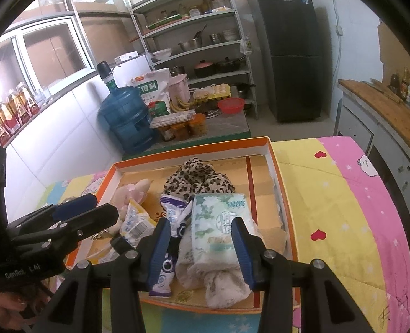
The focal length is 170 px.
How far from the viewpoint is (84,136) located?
0.73m

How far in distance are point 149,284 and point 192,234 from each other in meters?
0.08

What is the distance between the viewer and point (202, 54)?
1682mm

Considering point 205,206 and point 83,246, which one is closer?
point 205,206

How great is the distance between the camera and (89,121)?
0.77 meters

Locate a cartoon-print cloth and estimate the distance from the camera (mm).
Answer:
[342,205], 163 mm

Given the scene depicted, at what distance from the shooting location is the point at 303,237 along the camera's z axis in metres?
0.15

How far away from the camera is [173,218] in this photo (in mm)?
173

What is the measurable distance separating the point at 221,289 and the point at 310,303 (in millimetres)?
87

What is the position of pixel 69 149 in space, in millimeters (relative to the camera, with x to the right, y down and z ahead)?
(-652, -96, 626)

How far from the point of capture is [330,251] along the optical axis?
0.427 feet

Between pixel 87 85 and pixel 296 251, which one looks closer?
pixel 296 251

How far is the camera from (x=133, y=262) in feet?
0.22

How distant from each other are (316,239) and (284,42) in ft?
5.50

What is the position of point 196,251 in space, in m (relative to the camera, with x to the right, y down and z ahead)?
(-0.007, 0.071, 0.129)

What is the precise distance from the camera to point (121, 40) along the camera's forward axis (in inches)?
52.93

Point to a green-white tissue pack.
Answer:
[218,224]

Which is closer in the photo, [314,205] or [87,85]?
[314,205]

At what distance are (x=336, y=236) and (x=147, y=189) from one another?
0.849ft
